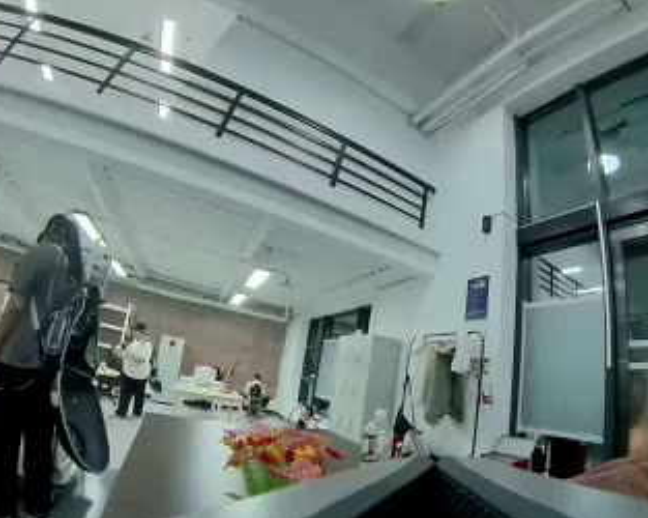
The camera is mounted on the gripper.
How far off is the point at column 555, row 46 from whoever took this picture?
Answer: 2.65 m
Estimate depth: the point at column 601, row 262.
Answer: 1.97 m
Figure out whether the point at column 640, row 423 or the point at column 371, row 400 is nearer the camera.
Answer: the point at column 640, row 423
